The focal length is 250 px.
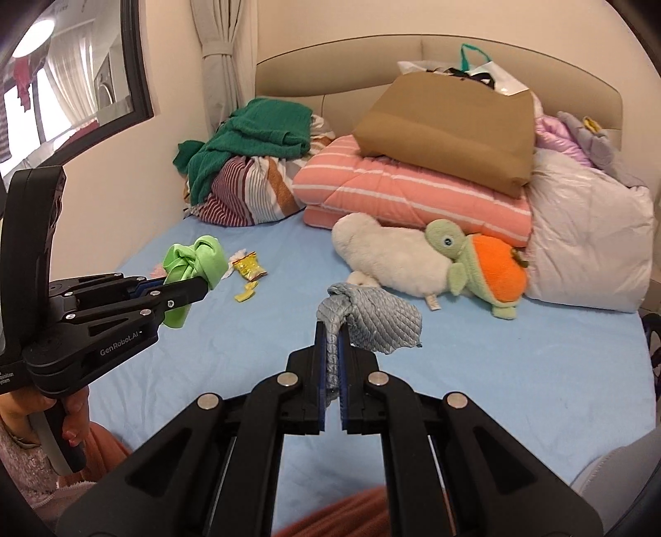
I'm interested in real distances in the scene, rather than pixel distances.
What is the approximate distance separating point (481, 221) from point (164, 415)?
730 millimetres

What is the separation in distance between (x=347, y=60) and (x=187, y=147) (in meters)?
0.771

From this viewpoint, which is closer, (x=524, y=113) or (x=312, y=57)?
(x=524, y=113)

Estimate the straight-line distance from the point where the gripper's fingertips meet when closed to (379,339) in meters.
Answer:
0.028

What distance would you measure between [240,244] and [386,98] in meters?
0.596

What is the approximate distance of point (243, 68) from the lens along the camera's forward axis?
904 millimetres

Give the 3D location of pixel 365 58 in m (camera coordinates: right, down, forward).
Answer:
(0.139, -0.830, 0.759)

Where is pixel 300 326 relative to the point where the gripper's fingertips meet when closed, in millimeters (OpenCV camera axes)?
(-58, 79, 343)

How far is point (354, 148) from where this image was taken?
655 millimetres

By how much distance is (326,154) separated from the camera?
25.36 inches

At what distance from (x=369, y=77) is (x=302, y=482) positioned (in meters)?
1.210

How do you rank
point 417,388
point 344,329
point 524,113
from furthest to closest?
point 524,113, point 417,388, point 344,329

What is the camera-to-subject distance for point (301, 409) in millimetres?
71

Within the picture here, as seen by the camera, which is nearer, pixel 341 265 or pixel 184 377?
pixel 184 377

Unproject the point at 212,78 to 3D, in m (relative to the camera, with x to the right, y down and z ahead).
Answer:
(-0.517, -0.826, 0.800)

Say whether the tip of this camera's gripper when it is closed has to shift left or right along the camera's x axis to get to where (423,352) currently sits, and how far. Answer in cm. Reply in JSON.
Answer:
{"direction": "right", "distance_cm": 15.7}

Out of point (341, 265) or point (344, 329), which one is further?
point (341, 265)

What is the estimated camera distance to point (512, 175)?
38.4cm

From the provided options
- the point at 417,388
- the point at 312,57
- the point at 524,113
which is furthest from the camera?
the point at 312,57

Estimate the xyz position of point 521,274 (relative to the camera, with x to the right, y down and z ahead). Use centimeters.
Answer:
(37.9, 1.6, 40.2)

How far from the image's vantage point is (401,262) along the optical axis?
46.8cm

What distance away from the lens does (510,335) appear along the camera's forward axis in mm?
384

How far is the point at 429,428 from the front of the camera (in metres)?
0.066

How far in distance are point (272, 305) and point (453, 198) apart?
17.56 inches

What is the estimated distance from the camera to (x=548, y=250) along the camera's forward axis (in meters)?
0.377

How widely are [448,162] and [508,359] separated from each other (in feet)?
1.331

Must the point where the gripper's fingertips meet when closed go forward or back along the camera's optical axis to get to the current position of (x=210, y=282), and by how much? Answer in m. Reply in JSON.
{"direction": "forward", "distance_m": 0.049}
